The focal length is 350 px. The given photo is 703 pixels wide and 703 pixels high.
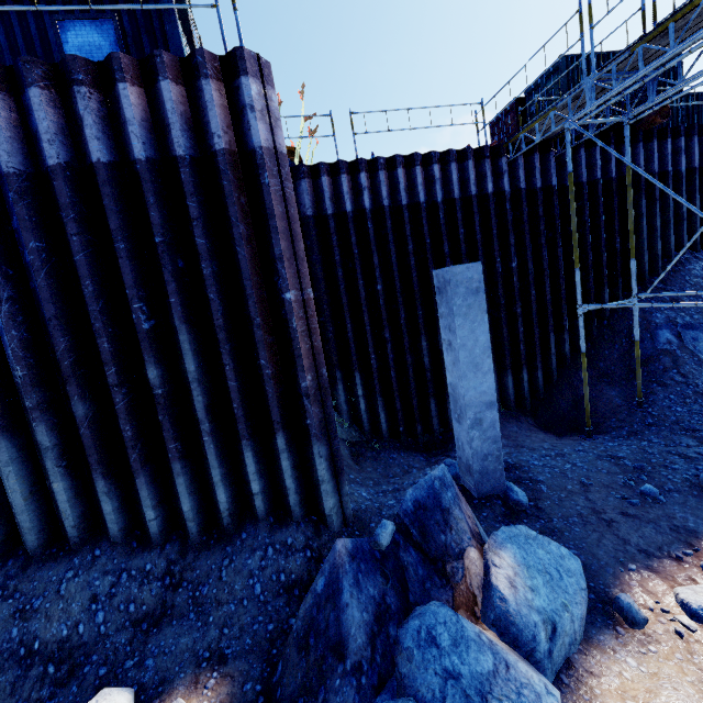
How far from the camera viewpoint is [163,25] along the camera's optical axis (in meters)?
6.54

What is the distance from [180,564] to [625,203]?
14092 mm

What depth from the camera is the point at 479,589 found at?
3.79 meters

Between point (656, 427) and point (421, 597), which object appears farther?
point (656, 427)

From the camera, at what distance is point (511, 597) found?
11.4ft

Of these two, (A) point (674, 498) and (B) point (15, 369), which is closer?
(B) point (15, 369)

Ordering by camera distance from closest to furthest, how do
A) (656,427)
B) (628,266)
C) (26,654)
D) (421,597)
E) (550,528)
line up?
1. (421,597)
2. (26,654)
3. (550,528)
4. (656,427)
5. (628,266)

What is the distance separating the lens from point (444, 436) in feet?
33.3

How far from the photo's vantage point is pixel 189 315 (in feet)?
16.1

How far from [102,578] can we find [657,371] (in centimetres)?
1255

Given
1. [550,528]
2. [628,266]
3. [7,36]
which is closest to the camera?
[550,528]

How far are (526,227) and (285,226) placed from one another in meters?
7.89

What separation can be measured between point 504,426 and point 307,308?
7284mm

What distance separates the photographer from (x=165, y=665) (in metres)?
4.13

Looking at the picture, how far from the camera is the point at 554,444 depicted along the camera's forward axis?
856cm

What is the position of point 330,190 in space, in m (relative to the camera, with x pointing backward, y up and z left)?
(-8.90, 4.07, 0.54)

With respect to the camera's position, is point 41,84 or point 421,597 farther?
point 41,84

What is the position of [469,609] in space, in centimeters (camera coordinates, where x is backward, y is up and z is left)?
(-367, -269, -123)

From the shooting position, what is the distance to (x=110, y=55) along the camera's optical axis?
4.33m

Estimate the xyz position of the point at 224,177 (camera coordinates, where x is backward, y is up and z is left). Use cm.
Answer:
(-472, 234, 170)

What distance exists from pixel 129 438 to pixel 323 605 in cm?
337

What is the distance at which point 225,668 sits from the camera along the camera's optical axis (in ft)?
13.3

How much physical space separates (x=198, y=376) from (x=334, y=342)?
4700 mm
